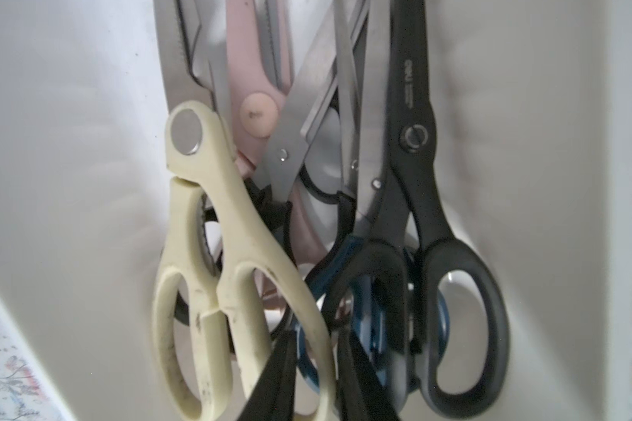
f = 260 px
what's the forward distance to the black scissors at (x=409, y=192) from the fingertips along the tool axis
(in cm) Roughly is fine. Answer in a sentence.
In the gripper's forward direction, the gap from the tips to the black scissors at (x=409, y=192) measures 2 centimetres.
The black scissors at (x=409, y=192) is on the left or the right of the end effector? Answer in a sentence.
To center on the black scissors at (x=409, y=192), the arm must translate right.
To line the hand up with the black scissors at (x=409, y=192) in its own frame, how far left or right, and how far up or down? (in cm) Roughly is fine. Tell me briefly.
The gripper should go 3 centimetres right and 5 centimetres up.
